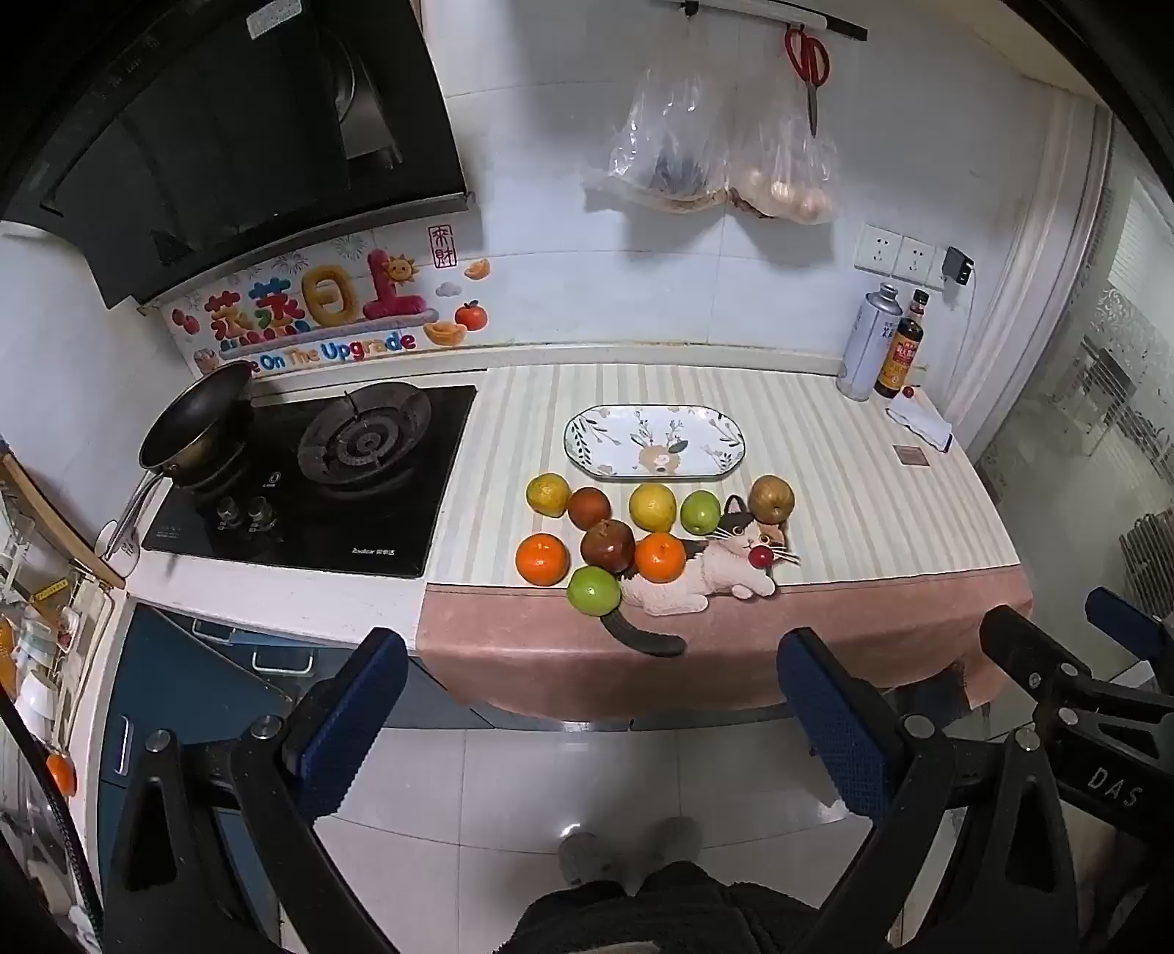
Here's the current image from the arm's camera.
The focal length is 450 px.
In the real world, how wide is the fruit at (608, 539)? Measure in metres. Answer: 0.066 m
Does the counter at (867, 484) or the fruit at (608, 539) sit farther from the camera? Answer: the counter
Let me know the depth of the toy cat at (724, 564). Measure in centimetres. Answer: 57.0 cm
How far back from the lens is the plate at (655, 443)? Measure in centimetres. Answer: 70.4 cm
